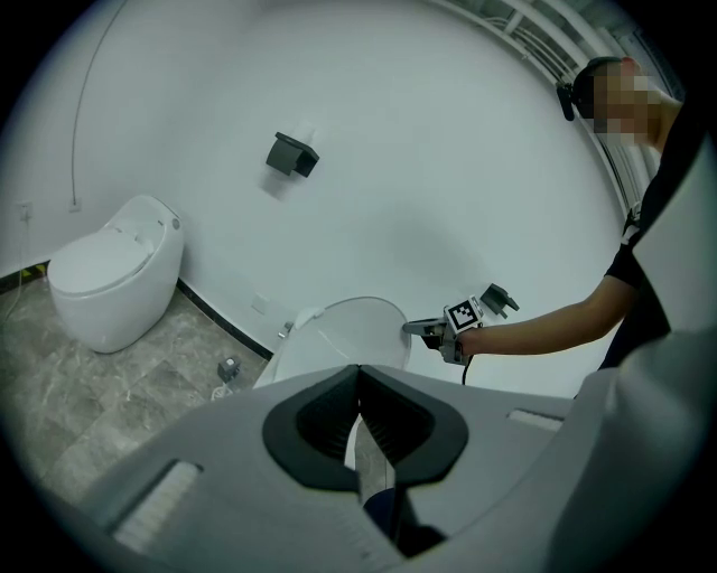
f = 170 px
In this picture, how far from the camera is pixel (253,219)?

718mm.

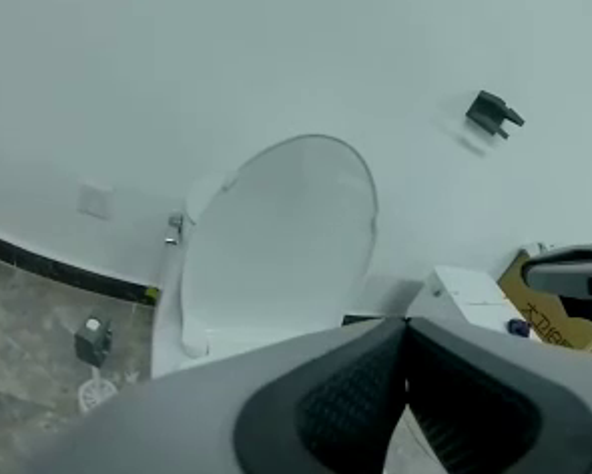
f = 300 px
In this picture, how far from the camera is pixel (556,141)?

965mm.

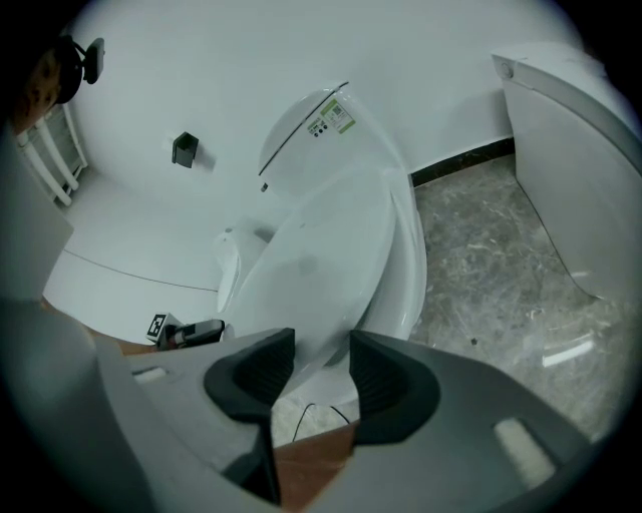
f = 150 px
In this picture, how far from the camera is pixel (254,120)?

531mm.

